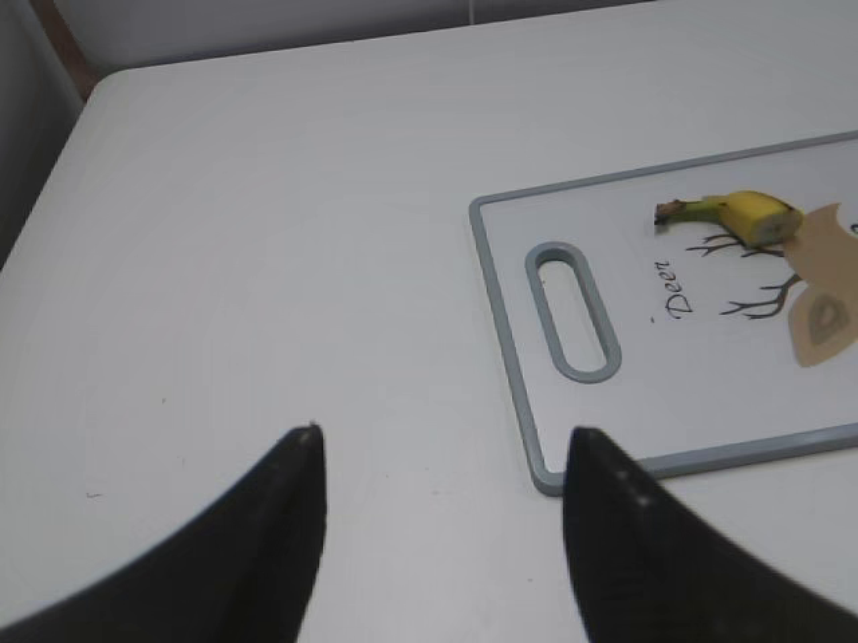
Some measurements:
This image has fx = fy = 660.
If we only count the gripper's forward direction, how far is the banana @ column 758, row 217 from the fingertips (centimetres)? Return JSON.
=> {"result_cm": 29.7}
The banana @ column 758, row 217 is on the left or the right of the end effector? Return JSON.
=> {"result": "right"}
